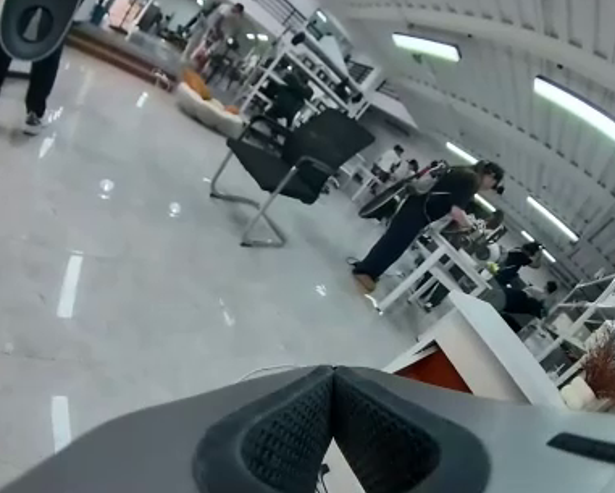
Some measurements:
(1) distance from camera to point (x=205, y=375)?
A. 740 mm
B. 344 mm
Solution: A
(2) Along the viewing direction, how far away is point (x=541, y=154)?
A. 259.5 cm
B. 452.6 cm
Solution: A
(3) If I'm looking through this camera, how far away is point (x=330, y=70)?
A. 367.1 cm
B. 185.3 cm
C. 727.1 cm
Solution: A
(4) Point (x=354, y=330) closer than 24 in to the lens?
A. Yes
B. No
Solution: B
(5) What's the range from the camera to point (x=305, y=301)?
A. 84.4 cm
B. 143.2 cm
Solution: B
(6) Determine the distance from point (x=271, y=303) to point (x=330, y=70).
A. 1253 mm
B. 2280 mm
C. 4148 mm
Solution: C
